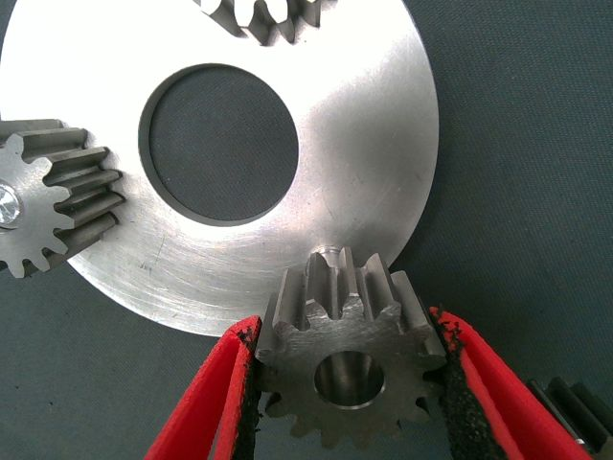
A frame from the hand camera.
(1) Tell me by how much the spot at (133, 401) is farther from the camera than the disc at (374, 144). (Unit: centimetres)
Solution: Approximately 4.1 cm
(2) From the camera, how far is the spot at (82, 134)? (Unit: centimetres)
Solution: Approximately 11.0 cm
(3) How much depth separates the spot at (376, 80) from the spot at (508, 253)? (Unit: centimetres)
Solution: Approximately 2.5 cm
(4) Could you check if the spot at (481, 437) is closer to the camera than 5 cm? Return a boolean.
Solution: False
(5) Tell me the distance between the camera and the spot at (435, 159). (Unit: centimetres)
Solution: Approximately 11.6 cm
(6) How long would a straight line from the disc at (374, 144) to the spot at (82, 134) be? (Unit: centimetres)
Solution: Approximately 8.9 cm
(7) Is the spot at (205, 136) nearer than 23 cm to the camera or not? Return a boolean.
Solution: True
